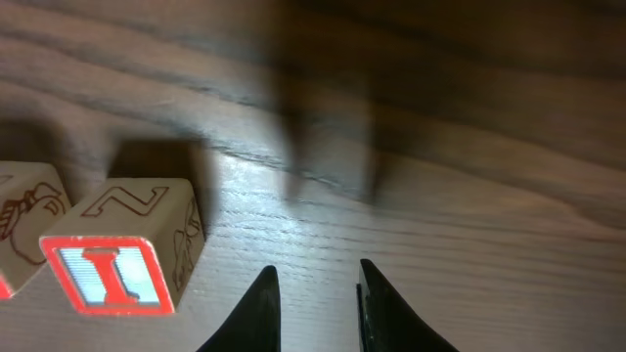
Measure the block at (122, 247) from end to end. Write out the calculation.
Actual span ≈ 4.2 cm
Edge pixels: (122, 178), (122, 314)
Span in the image = 314 − 178 = 136 px
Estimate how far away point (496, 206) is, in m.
0.11
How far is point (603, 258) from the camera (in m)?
0.12
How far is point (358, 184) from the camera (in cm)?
10.5
